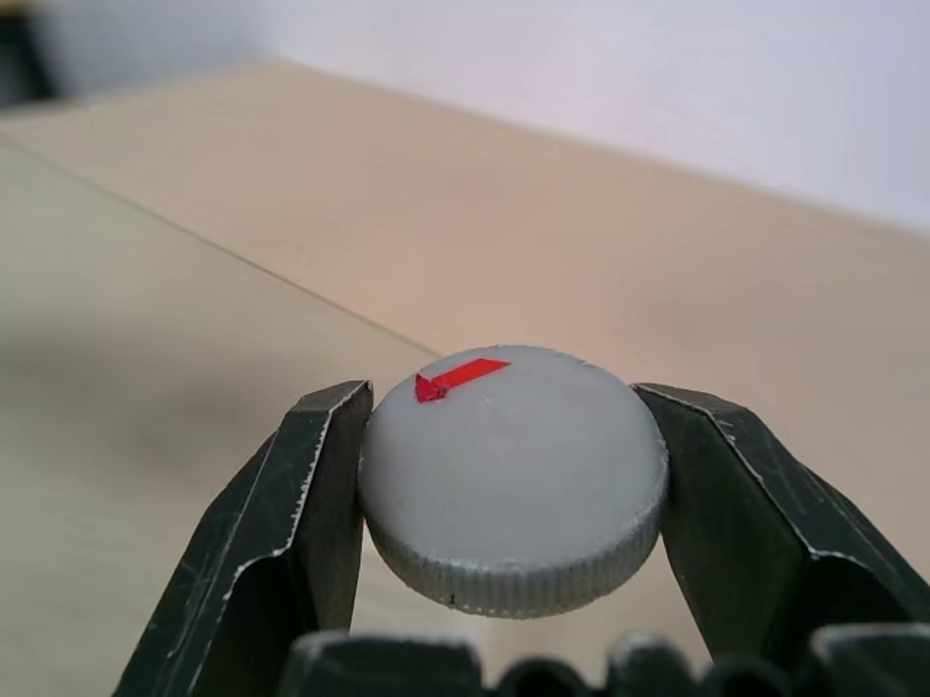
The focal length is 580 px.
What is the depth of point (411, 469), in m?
0.09
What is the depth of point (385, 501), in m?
0.08
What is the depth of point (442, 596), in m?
0.07
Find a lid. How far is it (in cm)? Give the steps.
Location: (513, 477)
Edges: (359, 482), (667, 482)
Span in pixels = 667 - 359 = 308 px
Physical span ≈ 4.5 cm
Distance = focal length · physical span / span in pixels = 580 · 4.5 / 308 = 8.5 cm
